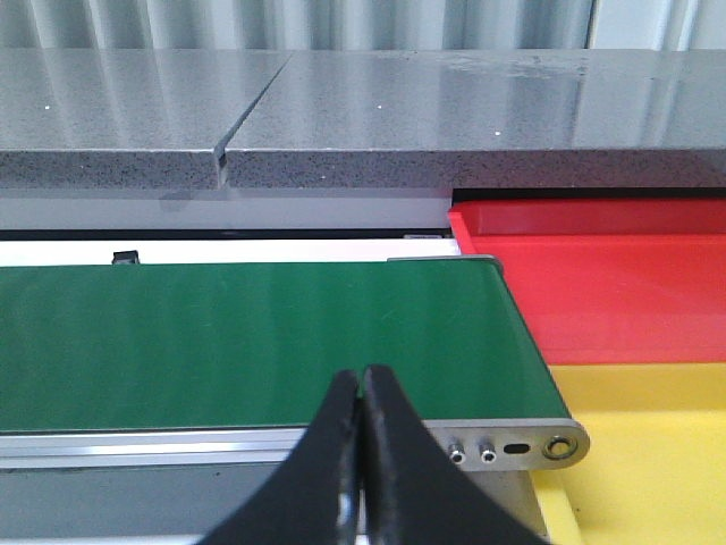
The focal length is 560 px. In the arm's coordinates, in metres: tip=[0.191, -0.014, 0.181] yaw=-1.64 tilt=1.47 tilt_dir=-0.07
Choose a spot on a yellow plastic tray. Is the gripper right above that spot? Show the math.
Yellow plastic tray: at (649, 483)
Going straight down, the gripper lands: below the image
Error right in the image ≈ 0.151 m
Error up in the image ≈ 0.130 m
Image right, in the arm's axes = (cos(yaw), sin(yaw)) = (cos(-1.64), sin(-1.64)) = (-0.069, -0.998)
Image up, in the arm's axes = (-sin(yaw), cos(yaw)) = (0.998, -0.069)
Move = error right * image right + error up * image up = 0.151 * (-0.069, -0.998) + 0.130 * (0.998, -0.069) = (0.119, -0.160) m
Goal = tip + move = (0.191, -0.014) + (0.119, -0.160) = (0.310, -0.174) m
Distance to move = sqrt(0.119^2 + (-0.160)^2) = 0.199 m
Lined up (within 0.02 m)? 0.199 >= 0.02, so no
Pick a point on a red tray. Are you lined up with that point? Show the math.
Red tray: at (616, 281)
Going straight down, the gripper lands: below the image
Error right in the image ≈ 0.217 m
Error up in the image ≈ 0.340 m
Image right, in the arm's axes = (cos(yaw), sin(yaw)) = (cos(-1.64), sin(-1.64)) = (-0.069, -0.998)
Image up, in the arm's axes = (-sin(yaw), cos(yaw)) = (0.998, -0.069)
Move = error right * image right + error up * image up = 0.217 * (-0.069, -0.998) + 0.340 * (0.998, -0.069) = (0.324, -0.240) m
Goal = tip + move = (0.191, -0.014) + (0.324, -0.240) = (0.515, -0.254) m
Distance to move = sqrt(0.324^2 + (-0.240)^2) = 0.403 m
Lined up (within 0.02 m)? 0.403 >= 0.02, so no
